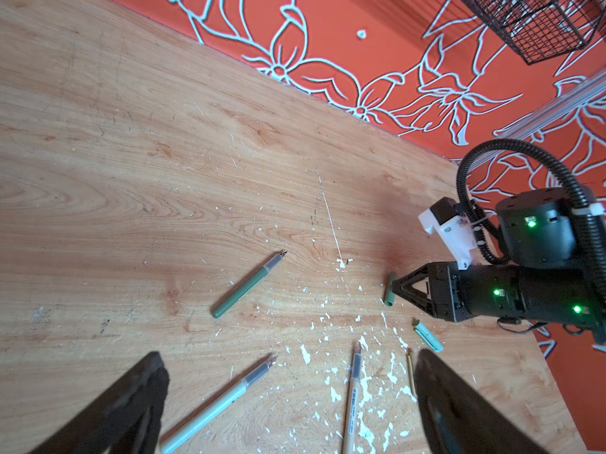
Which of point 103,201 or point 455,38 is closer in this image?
point 103,201

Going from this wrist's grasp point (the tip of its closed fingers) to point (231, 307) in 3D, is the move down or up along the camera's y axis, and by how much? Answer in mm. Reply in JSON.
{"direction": "down", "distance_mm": 39}

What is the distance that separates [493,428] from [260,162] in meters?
0.38

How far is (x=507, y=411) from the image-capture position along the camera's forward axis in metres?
0.47

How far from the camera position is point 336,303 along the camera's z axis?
1.217 feet

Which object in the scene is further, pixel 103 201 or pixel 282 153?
pixel 282 153

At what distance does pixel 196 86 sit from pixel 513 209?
44.9cm

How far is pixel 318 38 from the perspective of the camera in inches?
19.47

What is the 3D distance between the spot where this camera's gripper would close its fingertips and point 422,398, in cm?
5.3

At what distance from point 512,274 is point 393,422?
0.731 ft

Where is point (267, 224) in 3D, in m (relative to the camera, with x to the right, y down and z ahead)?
(-0.051, -0.004, 0.362)

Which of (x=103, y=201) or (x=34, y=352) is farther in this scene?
(x=103, y=201)

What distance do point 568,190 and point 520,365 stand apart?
0.46m

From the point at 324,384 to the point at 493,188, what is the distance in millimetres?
810

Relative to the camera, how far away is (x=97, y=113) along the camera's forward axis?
0.29m

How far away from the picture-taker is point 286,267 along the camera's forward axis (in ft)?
1.15

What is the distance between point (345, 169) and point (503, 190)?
58.7 cm

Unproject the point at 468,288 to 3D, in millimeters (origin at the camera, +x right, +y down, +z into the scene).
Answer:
(197, 69, 323)

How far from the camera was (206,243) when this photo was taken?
11.99 inches

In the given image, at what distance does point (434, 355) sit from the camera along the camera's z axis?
95mm

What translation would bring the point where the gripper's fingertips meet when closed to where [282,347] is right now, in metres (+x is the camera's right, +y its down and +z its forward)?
(-0.018, 0.085, 0.209)

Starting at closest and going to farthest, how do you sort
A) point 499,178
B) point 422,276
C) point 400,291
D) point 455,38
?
1. point 422,276
2. point 400,291
3. point 455,38
4. point 499,178

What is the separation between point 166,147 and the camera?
32.6cm

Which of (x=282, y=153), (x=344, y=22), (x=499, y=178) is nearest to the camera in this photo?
(x=282, y=153)

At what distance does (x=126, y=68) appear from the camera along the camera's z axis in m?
0.34

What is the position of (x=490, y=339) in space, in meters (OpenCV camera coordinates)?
(0.365, 0.206, 0.533)

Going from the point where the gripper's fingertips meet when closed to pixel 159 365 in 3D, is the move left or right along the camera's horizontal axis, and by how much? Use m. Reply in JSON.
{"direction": "left", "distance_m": 0.045}
